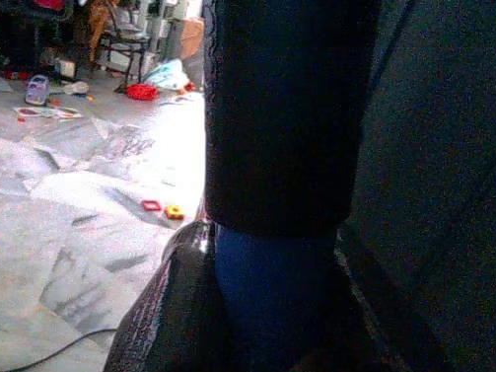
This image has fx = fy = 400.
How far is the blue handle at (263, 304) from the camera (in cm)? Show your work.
Actual size ≈ 1.6 cm
Endpoints: (225, 302), (322, 308)
Size in pixels = √((322 - 225)² + (308 - 302)²) = 97 px
Distance = focal length · actual size / size in pixels = 400 · 1.6 / 97 = 6.6 cm
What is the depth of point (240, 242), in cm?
6.3
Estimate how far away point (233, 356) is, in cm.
7.0
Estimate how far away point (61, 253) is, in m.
1.15
